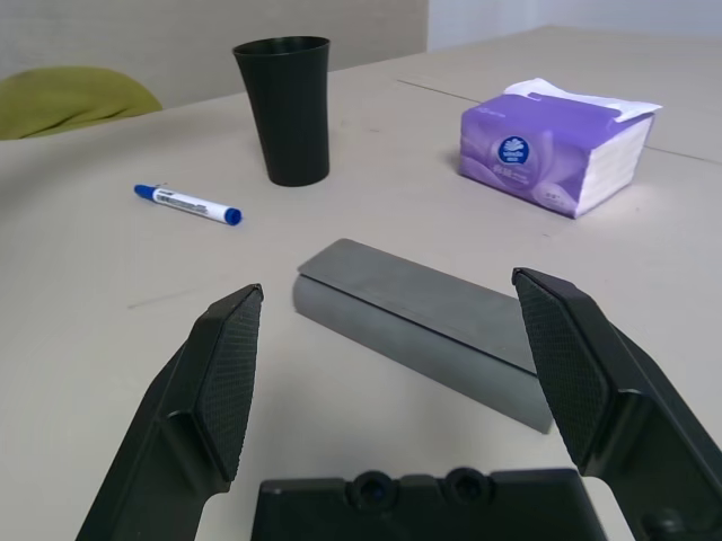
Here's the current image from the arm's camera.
At full length, the purple tissue pack located at (558,153) measures close to 149 mm.
